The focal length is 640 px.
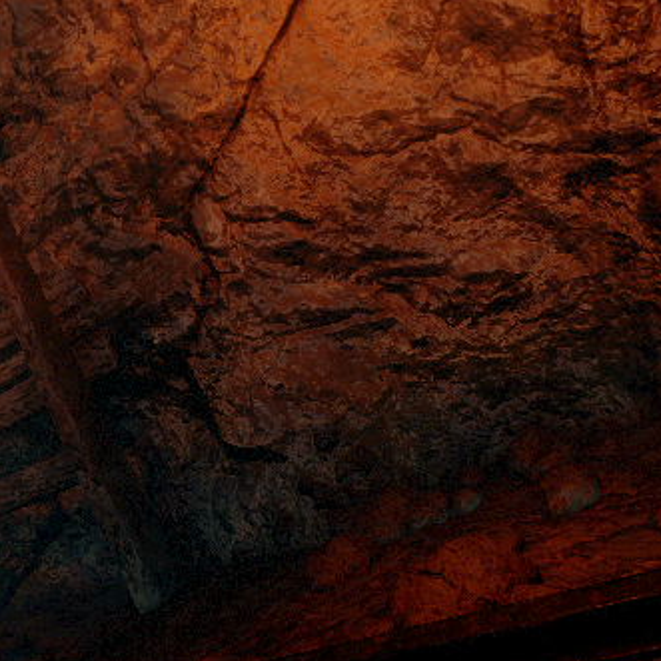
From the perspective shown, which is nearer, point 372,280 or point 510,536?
point 510,536

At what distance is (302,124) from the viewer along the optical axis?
11.1 feet

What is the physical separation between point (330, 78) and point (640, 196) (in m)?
1.56

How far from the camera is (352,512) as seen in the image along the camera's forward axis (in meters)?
3.35

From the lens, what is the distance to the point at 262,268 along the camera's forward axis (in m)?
3.70

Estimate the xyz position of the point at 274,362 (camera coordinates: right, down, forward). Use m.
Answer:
(-0.36, 0.19, 3.81)

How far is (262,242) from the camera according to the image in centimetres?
364

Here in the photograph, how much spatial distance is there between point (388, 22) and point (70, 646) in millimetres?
3948

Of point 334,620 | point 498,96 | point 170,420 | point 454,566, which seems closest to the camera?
point 454,566

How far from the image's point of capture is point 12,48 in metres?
4.00

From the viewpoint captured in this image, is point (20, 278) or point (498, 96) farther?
point (20, 278)

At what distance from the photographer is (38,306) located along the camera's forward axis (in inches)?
145

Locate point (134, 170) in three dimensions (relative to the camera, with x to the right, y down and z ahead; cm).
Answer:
(-125, -101, 387)

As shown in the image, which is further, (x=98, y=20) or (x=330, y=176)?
(x=98, y=20)

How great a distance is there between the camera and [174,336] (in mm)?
3944

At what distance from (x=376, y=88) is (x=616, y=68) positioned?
3.52ft

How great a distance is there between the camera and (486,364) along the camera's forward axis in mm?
3569

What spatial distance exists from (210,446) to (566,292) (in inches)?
85.0

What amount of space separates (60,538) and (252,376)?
7.46 feet

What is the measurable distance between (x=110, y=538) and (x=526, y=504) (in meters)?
2.30

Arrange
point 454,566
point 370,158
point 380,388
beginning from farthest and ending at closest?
1. point 380,388
2. point 370,158
3. point 454,566

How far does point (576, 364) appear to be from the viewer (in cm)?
341

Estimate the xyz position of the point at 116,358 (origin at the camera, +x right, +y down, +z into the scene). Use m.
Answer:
(-1.34, 0.17, 3.80)
